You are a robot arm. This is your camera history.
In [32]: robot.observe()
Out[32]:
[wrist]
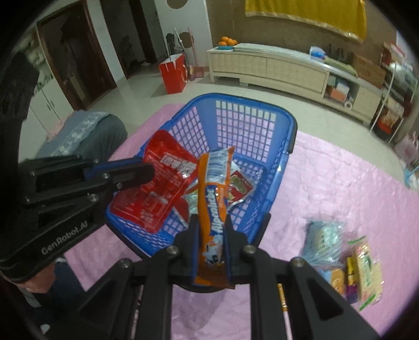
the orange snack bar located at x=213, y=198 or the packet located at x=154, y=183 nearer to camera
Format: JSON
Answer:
{"result": "orange snack bar"}
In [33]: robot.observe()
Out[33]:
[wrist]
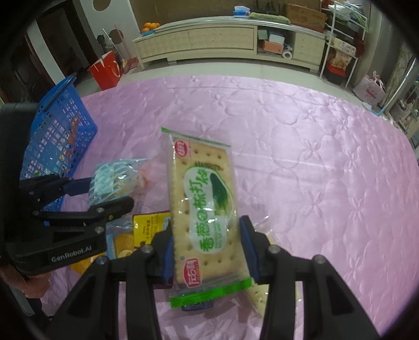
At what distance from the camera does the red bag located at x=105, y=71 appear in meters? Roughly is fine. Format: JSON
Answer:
{"result_m": 1.00}
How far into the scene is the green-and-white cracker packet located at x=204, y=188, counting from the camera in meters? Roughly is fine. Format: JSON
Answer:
{"result_m": 0.10}
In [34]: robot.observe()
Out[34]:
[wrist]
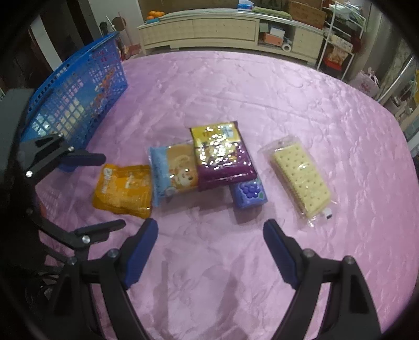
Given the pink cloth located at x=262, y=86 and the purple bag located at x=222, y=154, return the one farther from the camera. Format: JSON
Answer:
{"result": "pink cloth"}
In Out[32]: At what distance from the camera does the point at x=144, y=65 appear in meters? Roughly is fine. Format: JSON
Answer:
{"result_m": 2.60}
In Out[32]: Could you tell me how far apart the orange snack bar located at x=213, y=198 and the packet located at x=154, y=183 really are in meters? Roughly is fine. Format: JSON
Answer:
{"result_m": 0.06}
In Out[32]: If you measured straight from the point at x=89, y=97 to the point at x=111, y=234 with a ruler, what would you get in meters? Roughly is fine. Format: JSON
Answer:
{"result_m": 3.47}
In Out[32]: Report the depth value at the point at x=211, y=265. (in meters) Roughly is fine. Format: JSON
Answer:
{"result_m": 0.09}
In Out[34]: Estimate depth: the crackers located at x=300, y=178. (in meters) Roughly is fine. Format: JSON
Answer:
{"result_m": 0.14}
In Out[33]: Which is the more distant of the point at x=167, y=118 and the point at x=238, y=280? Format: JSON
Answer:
{"result": "point at x=167, y=118"}
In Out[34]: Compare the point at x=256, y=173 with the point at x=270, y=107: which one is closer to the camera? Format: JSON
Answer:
{"result": "point at x=256, y=173"}
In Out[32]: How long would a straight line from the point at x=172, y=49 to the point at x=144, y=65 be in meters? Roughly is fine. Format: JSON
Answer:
{"result_m": 1.74}
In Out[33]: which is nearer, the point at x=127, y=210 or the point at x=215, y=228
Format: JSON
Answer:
{"result": "point at x=215, y=228"}
